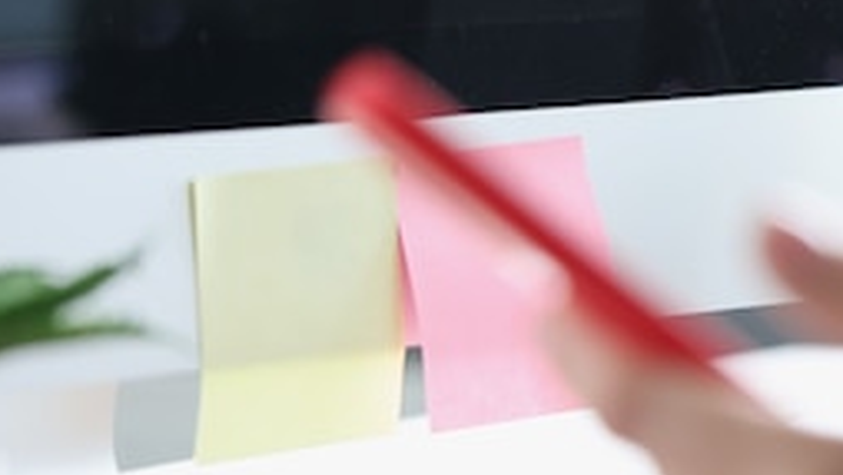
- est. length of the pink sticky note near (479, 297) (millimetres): 75
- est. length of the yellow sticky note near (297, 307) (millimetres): 72
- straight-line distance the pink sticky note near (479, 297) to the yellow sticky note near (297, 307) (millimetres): 63
